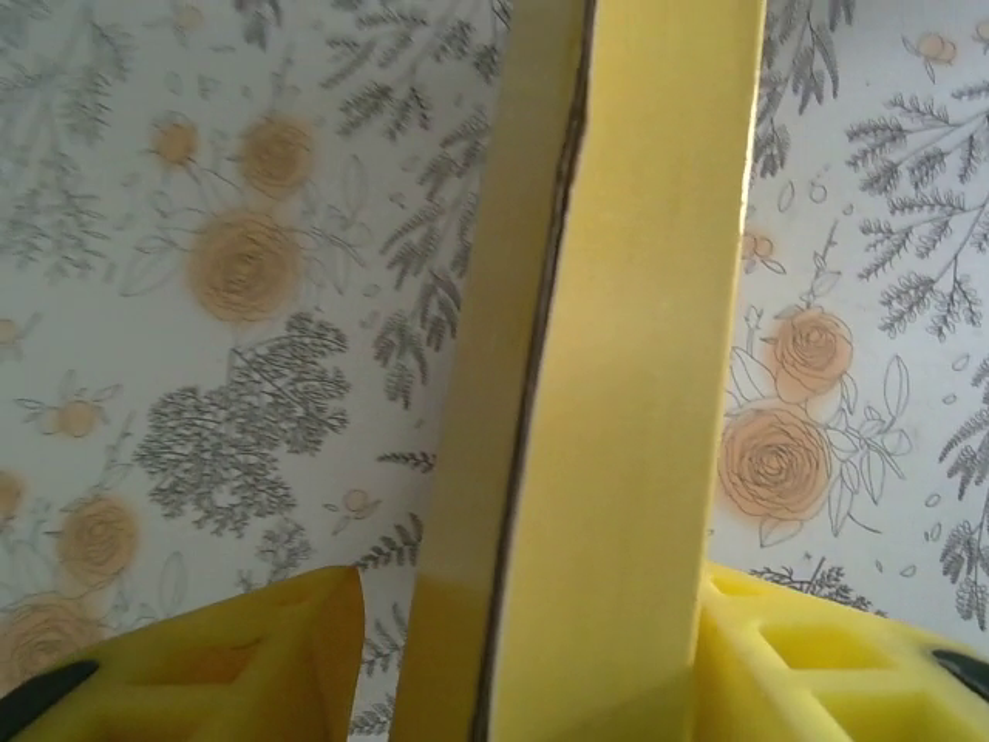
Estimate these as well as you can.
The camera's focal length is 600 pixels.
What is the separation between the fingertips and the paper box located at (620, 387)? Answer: around 4 centimetres
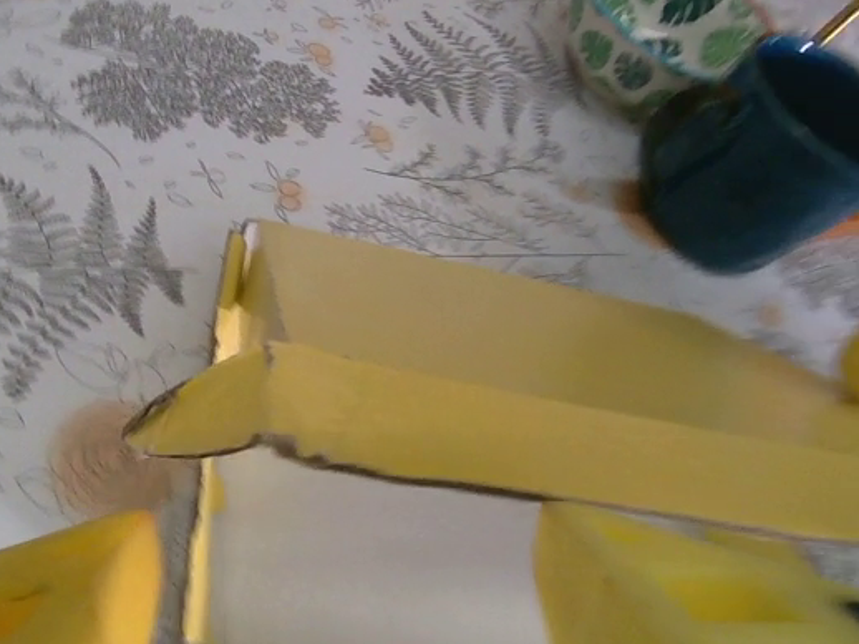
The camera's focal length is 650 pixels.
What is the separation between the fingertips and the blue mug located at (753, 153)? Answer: around 28 centimetres
